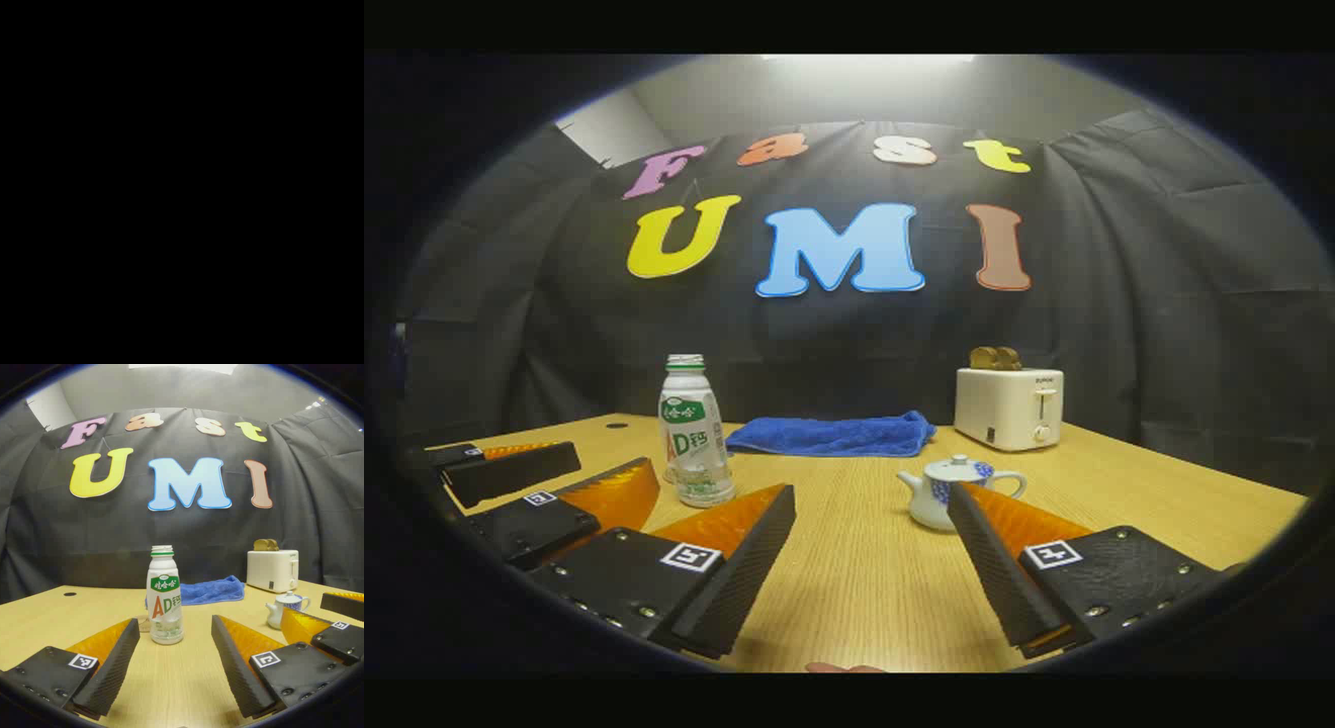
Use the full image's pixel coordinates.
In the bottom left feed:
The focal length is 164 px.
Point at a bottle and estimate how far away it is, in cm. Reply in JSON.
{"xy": [164, 597], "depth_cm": 25.2}
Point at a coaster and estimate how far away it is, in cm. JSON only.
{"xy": [144, 623], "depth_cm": 35.9}
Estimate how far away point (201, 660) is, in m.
0.209
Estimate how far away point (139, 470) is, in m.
0.672
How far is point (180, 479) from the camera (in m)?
0.670
